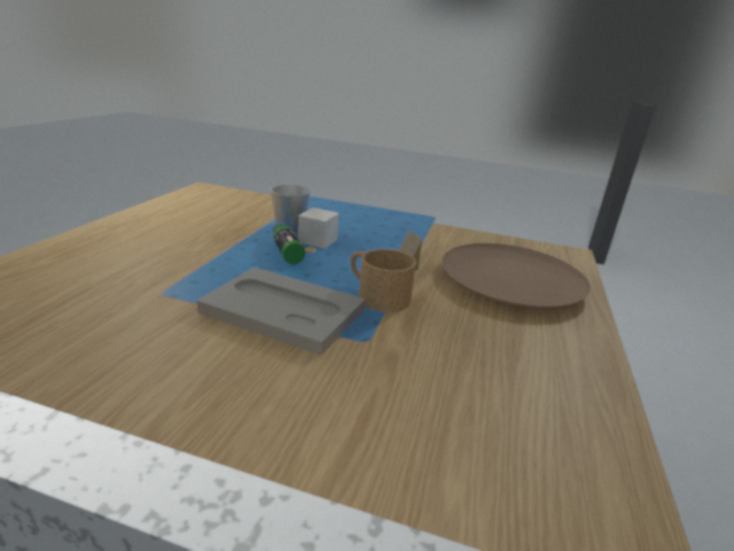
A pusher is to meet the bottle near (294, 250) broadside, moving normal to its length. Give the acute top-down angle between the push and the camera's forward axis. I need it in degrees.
69°

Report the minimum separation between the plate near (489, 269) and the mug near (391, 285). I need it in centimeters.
8.8 cm

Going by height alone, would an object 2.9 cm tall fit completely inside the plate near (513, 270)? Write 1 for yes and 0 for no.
0

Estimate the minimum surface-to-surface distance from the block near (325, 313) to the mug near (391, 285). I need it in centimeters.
1.2 cm

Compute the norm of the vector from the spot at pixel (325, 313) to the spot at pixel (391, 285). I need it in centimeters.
11.2 cm

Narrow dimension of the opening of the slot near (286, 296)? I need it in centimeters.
4.5 cm

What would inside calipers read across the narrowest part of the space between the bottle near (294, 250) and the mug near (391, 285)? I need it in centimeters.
10.5 cm

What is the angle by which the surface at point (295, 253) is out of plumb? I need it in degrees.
0°

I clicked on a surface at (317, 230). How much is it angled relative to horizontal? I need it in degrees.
90°

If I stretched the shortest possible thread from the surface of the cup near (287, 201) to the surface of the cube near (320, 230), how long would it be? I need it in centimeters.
1.8 cm

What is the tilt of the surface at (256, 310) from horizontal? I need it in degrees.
0°

